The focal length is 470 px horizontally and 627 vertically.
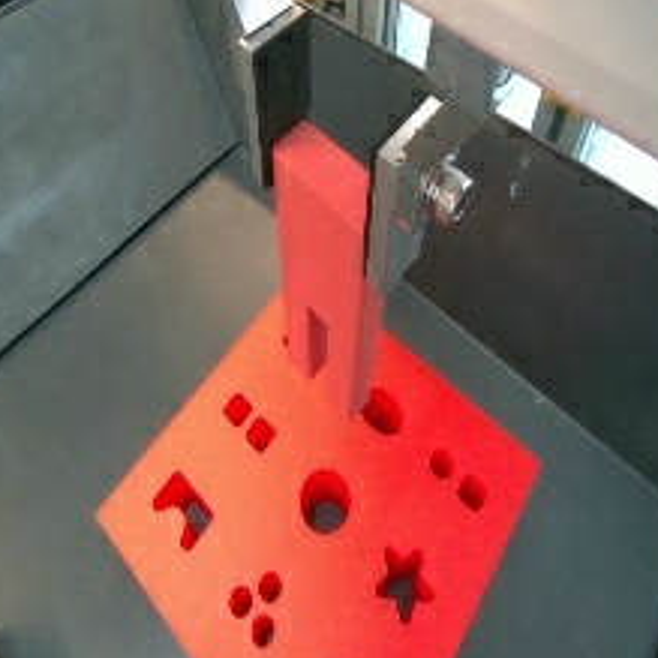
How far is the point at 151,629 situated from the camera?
0.343 metres

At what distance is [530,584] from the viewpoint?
358mm

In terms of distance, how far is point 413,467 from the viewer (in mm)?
345

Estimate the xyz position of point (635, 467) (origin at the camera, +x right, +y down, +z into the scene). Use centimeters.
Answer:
(25.0, 8.5, 39.6)

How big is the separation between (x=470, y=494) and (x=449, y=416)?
0.045 metres

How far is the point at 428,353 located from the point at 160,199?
32.3cm

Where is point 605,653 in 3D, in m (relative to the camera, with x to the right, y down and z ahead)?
(0.192, 0.169, 0.339)

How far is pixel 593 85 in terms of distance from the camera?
0.222 feet

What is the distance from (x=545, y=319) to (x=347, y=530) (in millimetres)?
209

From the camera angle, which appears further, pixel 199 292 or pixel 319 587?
pixel 199 292

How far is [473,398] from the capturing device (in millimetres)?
426

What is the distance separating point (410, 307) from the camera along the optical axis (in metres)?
0.469

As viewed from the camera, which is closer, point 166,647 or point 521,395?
point 166,647

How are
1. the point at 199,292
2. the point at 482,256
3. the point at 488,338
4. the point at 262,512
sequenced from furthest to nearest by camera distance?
the point at 199,292
the point at 488,338
the point at 482,256
the point at 262,512

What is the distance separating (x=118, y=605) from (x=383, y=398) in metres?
0.234

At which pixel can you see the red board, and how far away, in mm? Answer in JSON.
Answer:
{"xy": [338, 494], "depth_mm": 359}

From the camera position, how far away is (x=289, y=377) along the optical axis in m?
0.377

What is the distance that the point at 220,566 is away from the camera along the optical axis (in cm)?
31.4
